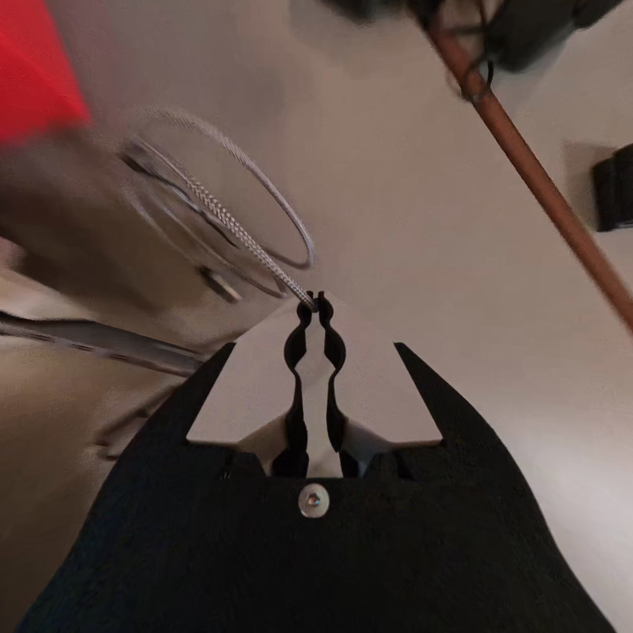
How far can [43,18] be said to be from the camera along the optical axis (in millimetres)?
185

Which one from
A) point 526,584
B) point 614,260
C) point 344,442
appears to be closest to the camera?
point 526,584

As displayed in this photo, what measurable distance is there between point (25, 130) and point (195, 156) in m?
0.120

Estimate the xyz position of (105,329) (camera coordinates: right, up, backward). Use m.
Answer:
(-0.131, -0.008, -0.165)

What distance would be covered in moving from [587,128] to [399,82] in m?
0.165

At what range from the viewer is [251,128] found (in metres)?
0.210

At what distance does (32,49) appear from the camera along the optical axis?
0.158 m

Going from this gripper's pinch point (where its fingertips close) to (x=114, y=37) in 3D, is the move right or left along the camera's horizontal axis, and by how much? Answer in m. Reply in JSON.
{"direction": "left", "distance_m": 0.155}

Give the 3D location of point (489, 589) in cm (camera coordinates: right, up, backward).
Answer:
(2.6, -4.1, -4.0)

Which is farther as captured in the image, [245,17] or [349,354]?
[245,17]

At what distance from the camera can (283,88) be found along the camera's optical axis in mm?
211

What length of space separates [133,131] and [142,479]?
0.254m

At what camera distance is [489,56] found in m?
0.209

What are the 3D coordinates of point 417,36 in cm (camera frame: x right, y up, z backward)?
(8.2, 22.7, -21.6)

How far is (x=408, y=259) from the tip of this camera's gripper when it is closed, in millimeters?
105

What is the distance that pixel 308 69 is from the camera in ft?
0.694

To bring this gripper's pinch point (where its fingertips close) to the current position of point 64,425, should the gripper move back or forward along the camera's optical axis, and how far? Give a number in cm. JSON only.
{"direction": "forward", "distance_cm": 5.1}

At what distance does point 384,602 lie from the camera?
0.128ft

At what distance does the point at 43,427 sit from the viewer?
204 mm

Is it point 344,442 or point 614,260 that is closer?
point 344,442

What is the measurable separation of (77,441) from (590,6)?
45.8cm

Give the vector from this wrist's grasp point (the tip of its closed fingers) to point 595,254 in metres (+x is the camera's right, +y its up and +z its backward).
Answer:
(0.236, 0.039, -0.071)

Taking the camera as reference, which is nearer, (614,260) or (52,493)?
(52,493)

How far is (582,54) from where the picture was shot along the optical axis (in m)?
0.223

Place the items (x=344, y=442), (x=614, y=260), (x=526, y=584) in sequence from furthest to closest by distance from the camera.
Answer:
(x=614, y=260) > (x=344, y=442) > (x=526, y=584)

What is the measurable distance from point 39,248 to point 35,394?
11.2 cm

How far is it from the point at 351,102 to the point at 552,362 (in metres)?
0.271
